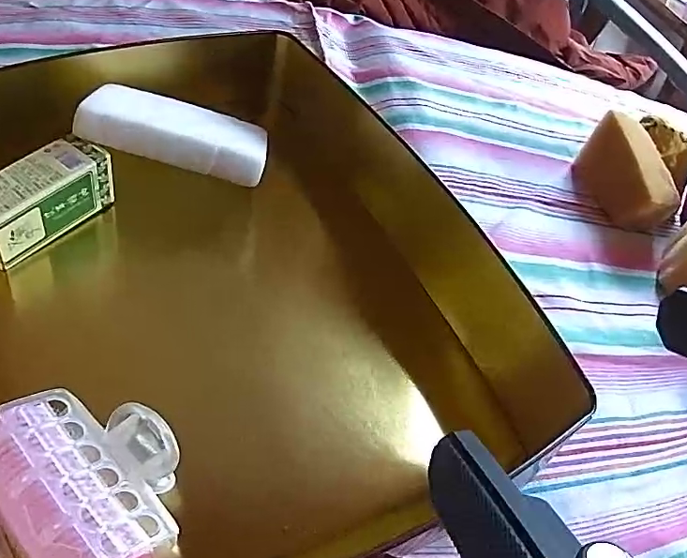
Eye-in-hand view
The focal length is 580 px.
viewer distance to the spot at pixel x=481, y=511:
4 in
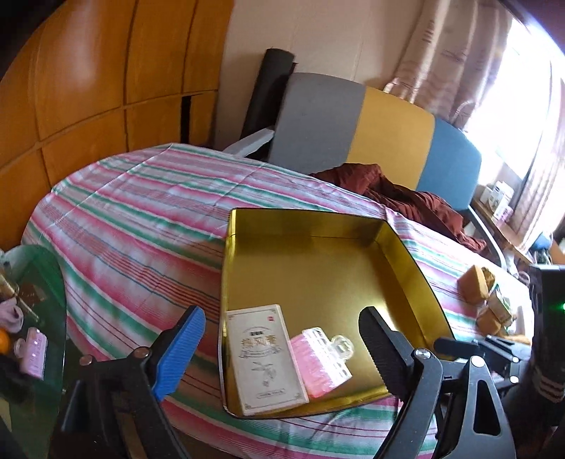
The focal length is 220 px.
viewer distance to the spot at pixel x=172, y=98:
30 in
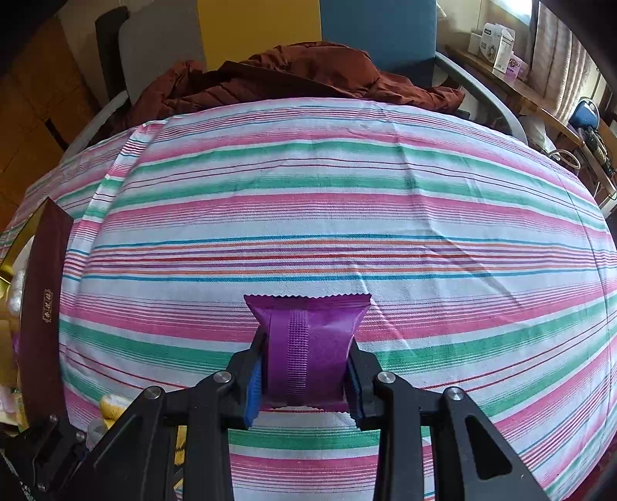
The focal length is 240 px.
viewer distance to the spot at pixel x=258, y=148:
8 in
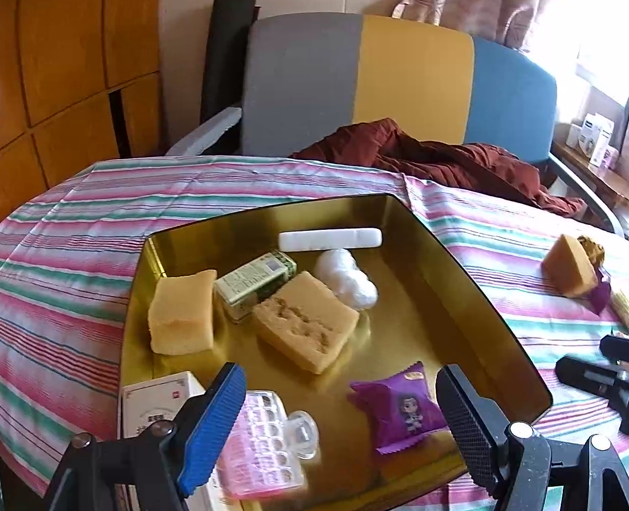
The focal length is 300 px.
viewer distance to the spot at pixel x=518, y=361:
7 in
